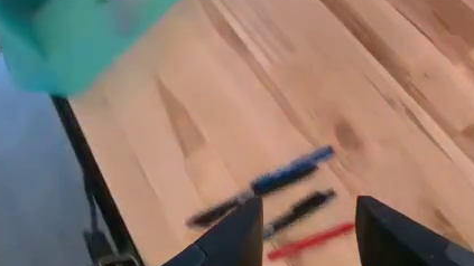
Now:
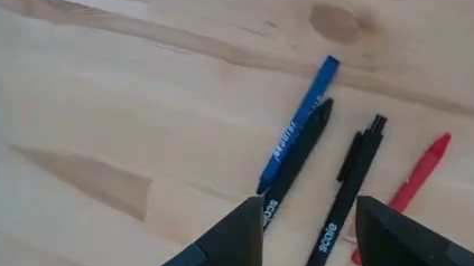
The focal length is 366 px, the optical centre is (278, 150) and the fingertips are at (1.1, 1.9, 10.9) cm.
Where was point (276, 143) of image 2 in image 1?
[275, 167]
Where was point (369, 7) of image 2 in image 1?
[365, 139]
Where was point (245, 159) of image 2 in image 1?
[256, 165]
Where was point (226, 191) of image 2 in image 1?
[238, 176]
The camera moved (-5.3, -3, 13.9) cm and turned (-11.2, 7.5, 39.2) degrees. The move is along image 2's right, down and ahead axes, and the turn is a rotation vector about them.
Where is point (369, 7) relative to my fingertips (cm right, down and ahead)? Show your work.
Same point in image 1: (365, 139)
Lens distortion: small
Corrected for the turn = (365, 139) rotated by (11.2, -7.5, -39.2) degrees = (271, 34)
Parallax in x = 271 - 369 = -98 px
Pixels from centre = 271 - 278 = -7 px
Depth = (focal length * move right - pixels from centre * move ahead) / parallax = (366 * (-5.3) - (-7) * 13.9) / (-98) = (-1939.8 - (-97.3)) / (-98) = -1842.5 / (-98) = 18.8 cm
Right of the camera = (x - centre x) * depth / focal length = (369 - 278) * 18.8 / 366 = 4.7 cm
Down from the camera = (y - centre y) * depth / focal length = (7 - 150) * 18.8 / 366 = -7.3 cm
Offset = (right, down, depth) - fingertips = (4.7, -7.3, 18.8) - (1.1, 1.9, 10.9) = (3.6, -9.2, 7.9) cm
Between the fingers? no
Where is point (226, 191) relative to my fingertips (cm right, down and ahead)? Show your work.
Same point in image 1: (238, 176)
Lens distortion: small
Corrected for the turn = (238, 176) rotated by (11.2, -7.5, -39.2) degrees = (195, 145)
Parallax in y = 145 - 191 = -46 px
Pixels from centre = 145 - 150 = -5 px
Depth = (focal length * move down - pixels from centre * move ahead) / parallax = (366 * (-3) - (-5) * 13.9) / (-46) = (-1098 - (-69.5)) / (-46) = -1028.5 / (-46) = 22.4 cm
Right of the camera = (x - centre x) * depth / focal length = (226 - 278) * 22.4 / 366 = -3.2 cm
Down from the camera = (y - centre y) * depth / focal length = (191 - 150) * 22.4 / 366 = 2.5 cm
Offset = (right, down, depth) - fingertips = (-3.2, 2.5, 22.4) - (1.1, 1.9, 10.9) = (-4.3, 0.6, 11.5) cm
Between the fingers? no
